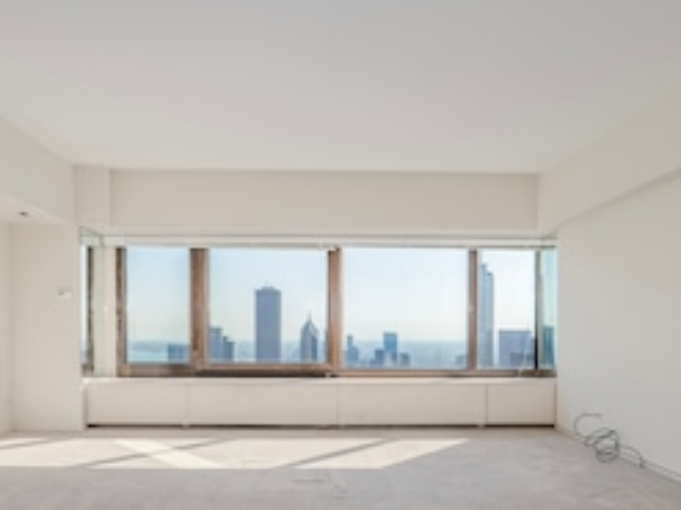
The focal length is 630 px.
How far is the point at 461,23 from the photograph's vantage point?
385 cm

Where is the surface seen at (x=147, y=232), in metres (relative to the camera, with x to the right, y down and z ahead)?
(-2.31, -0.19, 7.57)

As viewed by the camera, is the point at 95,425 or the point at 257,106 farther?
the point at 95,425

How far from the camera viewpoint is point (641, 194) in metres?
5.71

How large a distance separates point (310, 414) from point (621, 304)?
3.61 metres

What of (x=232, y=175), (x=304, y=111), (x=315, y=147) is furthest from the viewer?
(x=232, y=175)

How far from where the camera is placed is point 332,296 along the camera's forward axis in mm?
8066

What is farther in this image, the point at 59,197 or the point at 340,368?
the point at 340,368

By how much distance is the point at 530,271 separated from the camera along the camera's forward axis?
27.0 ft

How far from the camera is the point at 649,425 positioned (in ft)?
17.5

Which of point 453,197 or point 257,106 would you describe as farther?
point 453,197

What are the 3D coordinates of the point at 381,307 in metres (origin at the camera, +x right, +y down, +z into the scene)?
(0.53, 0.75, 8.13)

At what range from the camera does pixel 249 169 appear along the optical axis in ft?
23.9

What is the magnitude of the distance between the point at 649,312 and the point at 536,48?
2.62 metres

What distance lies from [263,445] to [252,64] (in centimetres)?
371

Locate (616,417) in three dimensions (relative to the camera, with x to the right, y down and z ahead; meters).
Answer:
(2.63, 1.60, 5.90)

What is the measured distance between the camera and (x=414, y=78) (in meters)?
4.66

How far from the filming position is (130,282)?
786 centimetres

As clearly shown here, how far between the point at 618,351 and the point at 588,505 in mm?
2228

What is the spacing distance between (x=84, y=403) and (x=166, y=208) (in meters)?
2.46

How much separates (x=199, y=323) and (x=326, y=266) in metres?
1.76

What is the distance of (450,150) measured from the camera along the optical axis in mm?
6462

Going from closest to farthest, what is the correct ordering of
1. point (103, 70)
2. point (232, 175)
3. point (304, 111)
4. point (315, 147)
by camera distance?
1. point (103, 70)
2. point (304, 111)
3. point (315, 147)
4. point (232, 175)
